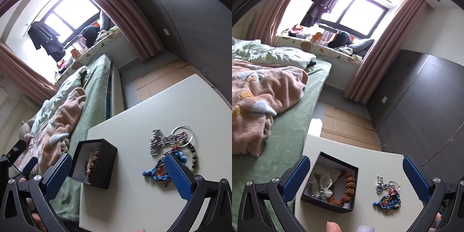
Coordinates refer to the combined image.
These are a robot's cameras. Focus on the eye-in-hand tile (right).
If you measured straight from the dark wall panel near (435, 110) to the green sheet near (284, 139) with a ruler, what would you get (cm)?
96 centimetres
Report the depth value at the black open box near (330, 185). Measure in cm.
20 centimetres
Can you estimate how far the black open box near (330, 185) is from the spot at (357, 53) (cm)?
185 centimetres
camera to the white table near (369, 161) distance pls
Measure in cm.
36 centimetres
quick check: the spot at (352, 89) or the green sheet near (284, 139) closer to cam?
the green sheet near (284, 139)
How far away from the viewer does the dark wall panel near (435, 110) sit (cm)?
66 centimetres
In terms of distance to the camera, which is greater: the spot at (336, 99) or the spot at (364, 38)?
the spot at (364, 38)
200 centimetres: is the spot at (408, 82) farther than that from the camera?
nope
